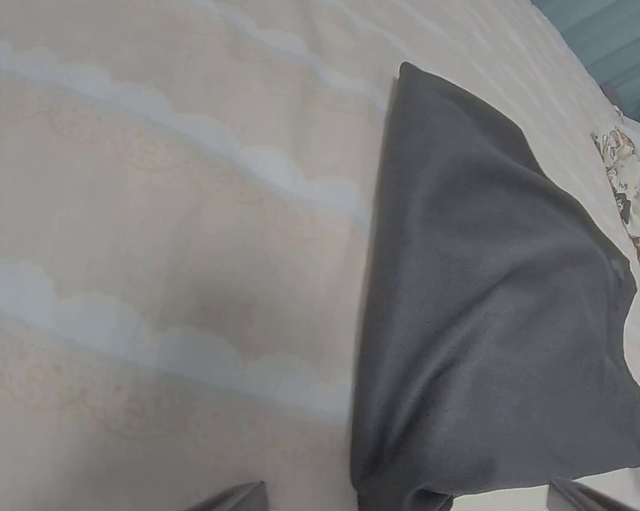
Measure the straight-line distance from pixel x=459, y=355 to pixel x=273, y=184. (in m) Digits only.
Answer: 0.099
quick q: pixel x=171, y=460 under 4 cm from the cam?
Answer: no
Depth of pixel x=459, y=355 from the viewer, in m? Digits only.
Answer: 0.113
